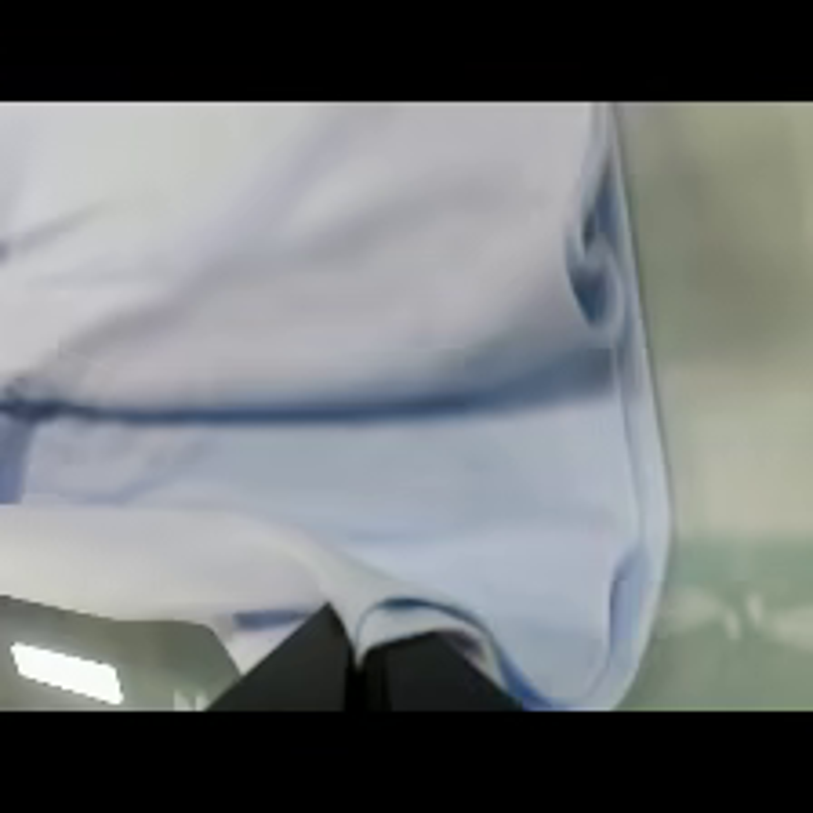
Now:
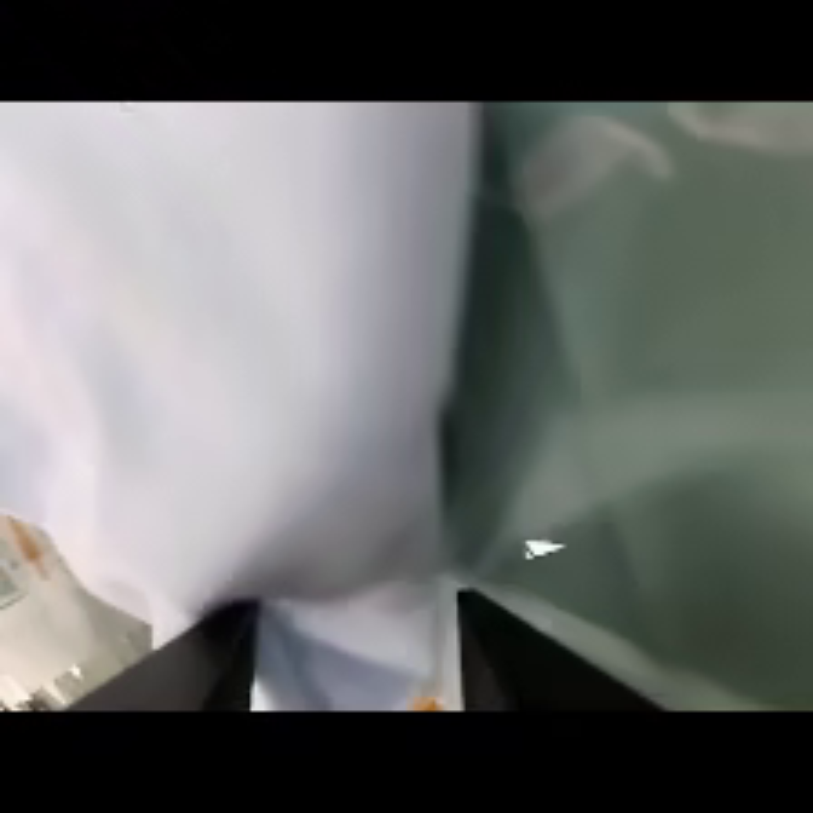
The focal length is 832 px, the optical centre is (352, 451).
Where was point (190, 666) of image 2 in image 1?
on the gripper
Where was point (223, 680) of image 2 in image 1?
on the gripper
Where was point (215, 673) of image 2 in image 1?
on the gripper
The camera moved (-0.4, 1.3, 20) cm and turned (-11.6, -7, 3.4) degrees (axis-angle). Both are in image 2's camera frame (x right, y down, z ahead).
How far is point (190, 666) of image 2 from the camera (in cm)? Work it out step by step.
Match in image 1: it moves with the camera, so can't triangulate
Depth by eye ~ 14.7 cm
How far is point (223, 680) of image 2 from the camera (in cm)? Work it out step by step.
Match in image 1: it moves with the camera, so can't triangulate
Depth by eye ~ 15.2 cm
